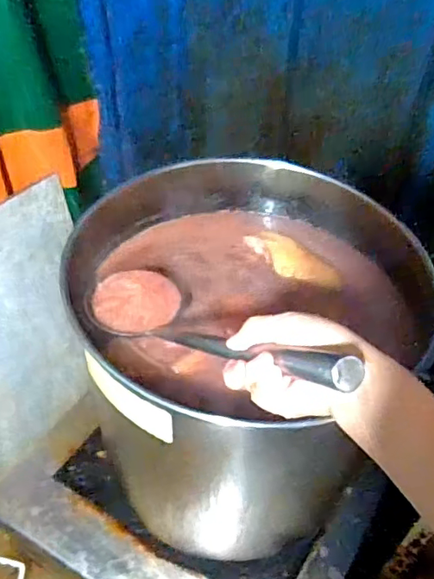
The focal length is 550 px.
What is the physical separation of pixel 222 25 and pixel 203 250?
407mm

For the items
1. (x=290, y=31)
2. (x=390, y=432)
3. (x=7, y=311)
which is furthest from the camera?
(x=7, y=311)

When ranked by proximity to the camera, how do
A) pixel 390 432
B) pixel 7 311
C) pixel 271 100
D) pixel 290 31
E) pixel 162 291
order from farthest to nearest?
1. pixel 7 311
2. pixel 271 100
3. pixel 290 31
4. pixel 162 291
5. pixel 390 432

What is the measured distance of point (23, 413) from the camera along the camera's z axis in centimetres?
130.3

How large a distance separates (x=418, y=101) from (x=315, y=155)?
0.695 feet

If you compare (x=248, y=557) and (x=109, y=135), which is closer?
(x=248, y=557)

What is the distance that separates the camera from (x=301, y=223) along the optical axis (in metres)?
0.95

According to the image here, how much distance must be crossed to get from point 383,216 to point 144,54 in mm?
591

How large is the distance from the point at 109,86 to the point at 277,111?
0.38m

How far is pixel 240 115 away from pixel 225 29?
147mm

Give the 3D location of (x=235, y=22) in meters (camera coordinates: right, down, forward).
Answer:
(0.035, -0.456, 0.995)

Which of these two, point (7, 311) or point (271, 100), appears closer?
point (271, 100)

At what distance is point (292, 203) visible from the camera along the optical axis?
0.95 m

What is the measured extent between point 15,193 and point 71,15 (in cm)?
34.6

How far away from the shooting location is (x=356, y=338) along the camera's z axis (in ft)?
1.30

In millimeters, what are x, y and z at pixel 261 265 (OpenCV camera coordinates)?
(75, -37, 900)

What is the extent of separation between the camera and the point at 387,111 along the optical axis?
35.94 inches

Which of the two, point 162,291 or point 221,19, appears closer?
point 162,291

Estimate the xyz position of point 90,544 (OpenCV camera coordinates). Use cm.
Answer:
(-23.0, 46.5, 96.7)

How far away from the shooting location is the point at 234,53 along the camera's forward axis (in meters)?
1.03

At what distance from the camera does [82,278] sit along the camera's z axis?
788 millimetres

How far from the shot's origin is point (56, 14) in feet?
3.57

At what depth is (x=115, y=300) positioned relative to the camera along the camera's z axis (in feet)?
2.45
